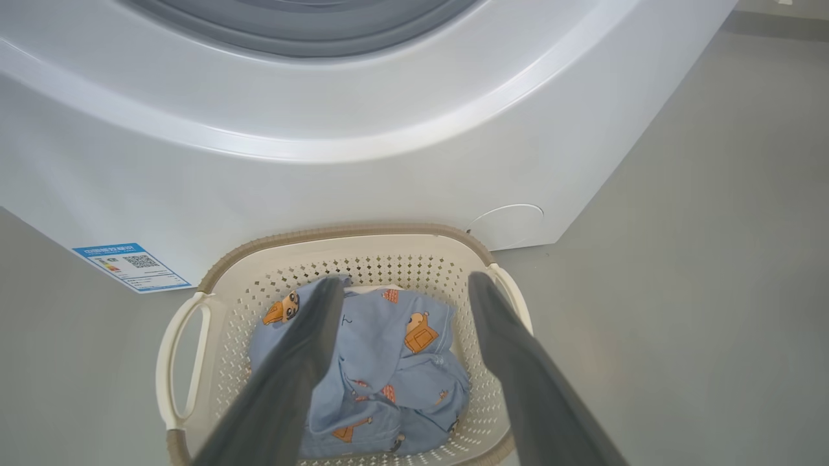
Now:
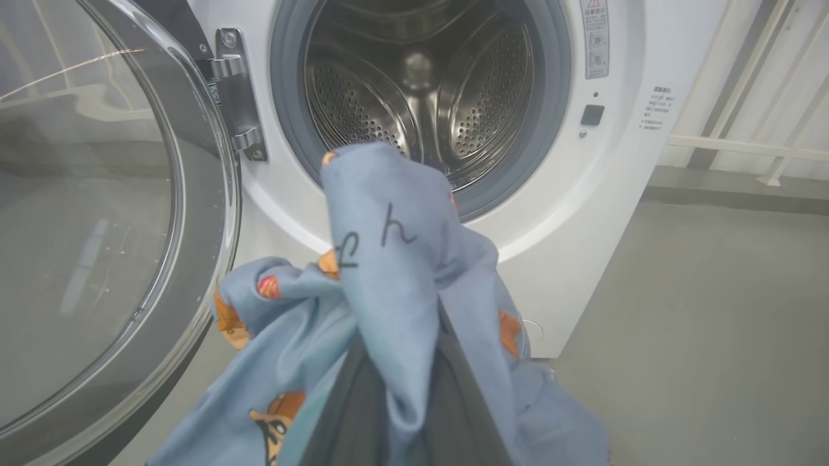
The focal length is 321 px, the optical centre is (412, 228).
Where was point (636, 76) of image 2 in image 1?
out of view
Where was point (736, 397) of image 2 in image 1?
[741, 262]
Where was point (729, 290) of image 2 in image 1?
[730, 138]
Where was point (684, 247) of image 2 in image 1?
[682, 88]
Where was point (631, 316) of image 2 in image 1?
[629, 178]
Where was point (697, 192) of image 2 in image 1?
hidden
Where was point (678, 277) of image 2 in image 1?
[677, 125]
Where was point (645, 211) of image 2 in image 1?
hidden
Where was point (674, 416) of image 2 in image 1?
[680, 292]
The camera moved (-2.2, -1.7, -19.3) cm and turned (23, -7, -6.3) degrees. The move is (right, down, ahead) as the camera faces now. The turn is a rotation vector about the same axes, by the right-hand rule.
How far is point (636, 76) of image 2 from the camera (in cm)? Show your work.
Match in image 1: out of view, so can't triangulate
Depth ≈ 32.8 cm
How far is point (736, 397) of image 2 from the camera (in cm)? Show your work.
Match in image 1: (741, 262)
Lens distortion: too large to triangulate
Depth ≈ 55.0 cm
